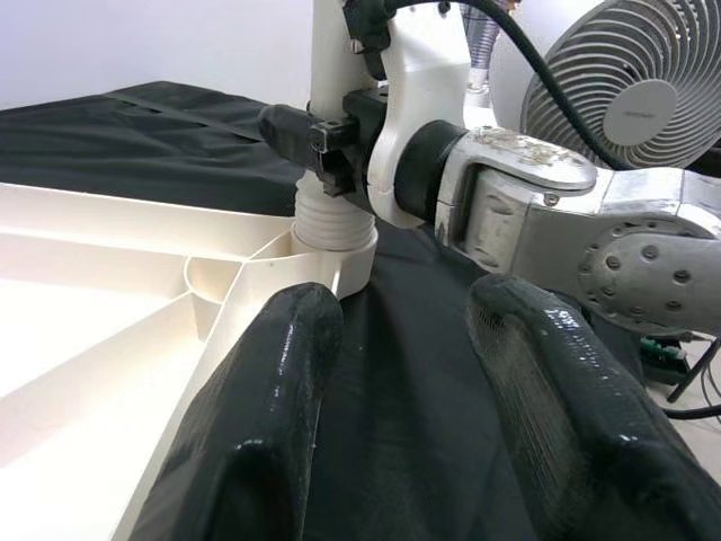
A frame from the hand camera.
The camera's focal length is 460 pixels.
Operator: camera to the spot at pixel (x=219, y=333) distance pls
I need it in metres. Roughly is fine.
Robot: About 0.24 m.
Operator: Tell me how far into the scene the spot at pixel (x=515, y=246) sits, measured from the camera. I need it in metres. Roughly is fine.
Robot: About 0.18 m.
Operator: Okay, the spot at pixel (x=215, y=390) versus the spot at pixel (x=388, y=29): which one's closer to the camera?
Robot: The spot at pixel (x=215, y=390).
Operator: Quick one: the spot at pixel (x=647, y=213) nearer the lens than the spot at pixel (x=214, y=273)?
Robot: Yes.
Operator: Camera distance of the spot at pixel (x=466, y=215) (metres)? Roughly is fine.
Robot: About 0.20 m.
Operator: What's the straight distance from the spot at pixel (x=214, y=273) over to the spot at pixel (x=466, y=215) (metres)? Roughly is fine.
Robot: About 0.16 m.
